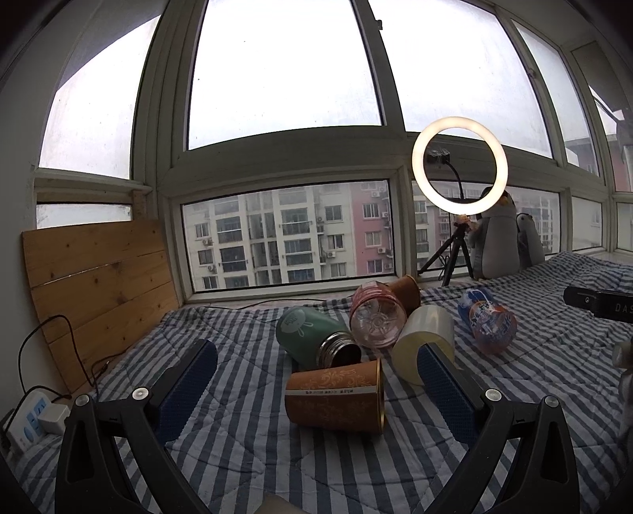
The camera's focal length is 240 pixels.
Give the pixel coordinates of a brown patterned paper cup.
=> (336, 399)
From the camera's point of view, is pixel (345, 347) more than 20 in away? True or false?
=> false
Point to the striped quilt.
=> (245, 442)
How do the green steel flask near (312, 336) and pixel (223, 107) compare, which is closer to the camera?
=> green steel flask near (312, 336)
Find a blue-orange printed cup and give the pixel.
=> (491, 320)
Say the depth of pixel (402, 147). In inches, please. Number only.
=> 23
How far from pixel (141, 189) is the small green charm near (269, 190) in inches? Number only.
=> small green charm not visible
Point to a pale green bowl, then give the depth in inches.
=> no pale green bowl visible
